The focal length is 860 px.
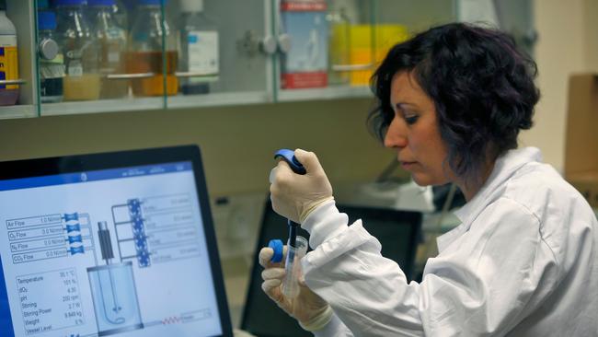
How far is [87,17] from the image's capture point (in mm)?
1592

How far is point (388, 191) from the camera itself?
218cm

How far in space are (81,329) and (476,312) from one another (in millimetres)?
686

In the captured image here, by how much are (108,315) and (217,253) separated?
0.26 metres

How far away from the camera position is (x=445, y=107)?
148cm

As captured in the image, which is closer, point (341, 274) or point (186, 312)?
point (341, 274)

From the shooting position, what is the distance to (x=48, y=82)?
1.50m

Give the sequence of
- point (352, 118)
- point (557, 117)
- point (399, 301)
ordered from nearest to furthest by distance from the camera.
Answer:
1. point (399, 301)
2. point (352, 118)
3. point (557, 117)

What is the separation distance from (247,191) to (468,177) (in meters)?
0.77

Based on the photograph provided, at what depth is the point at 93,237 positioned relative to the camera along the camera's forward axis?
155cm

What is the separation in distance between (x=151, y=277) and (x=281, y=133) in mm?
712

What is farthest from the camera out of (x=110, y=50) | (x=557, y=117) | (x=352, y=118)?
(x=557, y=117)

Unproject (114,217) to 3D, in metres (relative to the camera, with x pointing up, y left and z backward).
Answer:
(-0.09, 0.34, -1.59)

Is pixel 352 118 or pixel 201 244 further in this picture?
pixel 352 118

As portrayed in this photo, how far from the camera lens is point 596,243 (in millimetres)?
1460

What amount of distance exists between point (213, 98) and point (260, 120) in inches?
17.2

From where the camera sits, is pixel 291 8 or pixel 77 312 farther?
pixel 291 8

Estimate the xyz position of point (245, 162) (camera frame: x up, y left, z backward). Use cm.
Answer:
(2, 14, -217)

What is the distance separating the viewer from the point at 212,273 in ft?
5.54

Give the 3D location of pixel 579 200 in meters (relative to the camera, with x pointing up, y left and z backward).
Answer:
(-0.05, -0.47, -1.46)

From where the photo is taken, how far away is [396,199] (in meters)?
2.14

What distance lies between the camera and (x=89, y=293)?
1.53 metres

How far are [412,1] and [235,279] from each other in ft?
2.67
